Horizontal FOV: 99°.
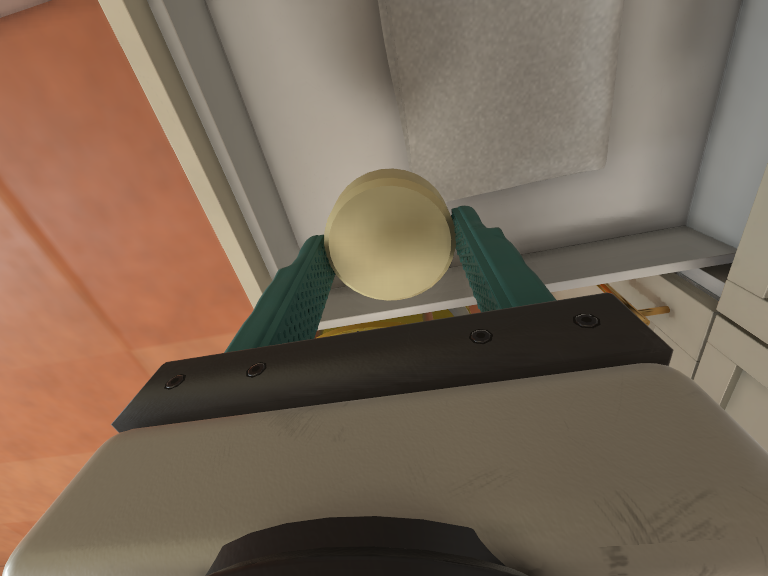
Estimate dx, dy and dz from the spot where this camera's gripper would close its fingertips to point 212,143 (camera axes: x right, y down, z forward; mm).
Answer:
(-161, -106, 116)

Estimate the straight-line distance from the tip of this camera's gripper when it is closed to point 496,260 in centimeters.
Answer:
8.0

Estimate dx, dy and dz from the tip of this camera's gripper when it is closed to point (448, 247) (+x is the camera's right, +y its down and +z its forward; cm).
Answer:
(3.0, 0.5, -1.3)

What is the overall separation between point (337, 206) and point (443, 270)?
6.5 cm

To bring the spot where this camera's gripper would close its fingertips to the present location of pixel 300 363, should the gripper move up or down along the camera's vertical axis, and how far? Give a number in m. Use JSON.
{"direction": "down", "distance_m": 0.043}

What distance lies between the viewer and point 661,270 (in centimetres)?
35.3

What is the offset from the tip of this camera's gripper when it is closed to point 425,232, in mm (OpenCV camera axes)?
(17, -2, -17)

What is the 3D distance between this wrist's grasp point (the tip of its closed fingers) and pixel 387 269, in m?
0.017

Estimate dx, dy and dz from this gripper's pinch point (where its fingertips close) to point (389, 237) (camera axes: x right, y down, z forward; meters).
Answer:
(-0.001, 0.000, -0.015)

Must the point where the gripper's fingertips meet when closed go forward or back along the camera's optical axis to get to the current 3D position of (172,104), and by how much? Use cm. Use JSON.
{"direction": "forward", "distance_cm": 7.5}

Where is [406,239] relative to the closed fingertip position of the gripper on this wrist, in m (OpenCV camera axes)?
(0.008, 0.001, -0.015)

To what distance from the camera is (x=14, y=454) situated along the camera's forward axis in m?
1.789

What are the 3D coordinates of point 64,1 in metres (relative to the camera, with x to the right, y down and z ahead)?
(-0.779, -0.699, 0.799)

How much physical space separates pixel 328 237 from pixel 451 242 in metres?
0.064

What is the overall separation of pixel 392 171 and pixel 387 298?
0.069 metres

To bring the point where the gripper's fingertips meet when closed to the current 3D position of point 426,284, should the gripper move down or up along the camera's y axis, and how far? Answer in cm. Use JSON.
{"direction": "down", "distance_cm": 2.4}

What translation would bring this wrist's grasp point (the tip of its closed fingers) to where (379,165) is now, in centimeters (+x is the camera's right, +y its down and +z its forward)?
(-0.9, -11.6, 19.7)

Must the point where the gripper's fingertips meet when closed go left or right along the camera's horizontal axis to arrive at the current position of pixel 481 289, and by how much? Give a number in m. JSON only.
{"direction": "right", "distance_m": 0.031}

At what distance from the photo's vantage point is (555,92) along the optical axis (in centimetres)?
31.0

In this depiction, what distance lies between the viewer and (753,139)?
0.311 metres
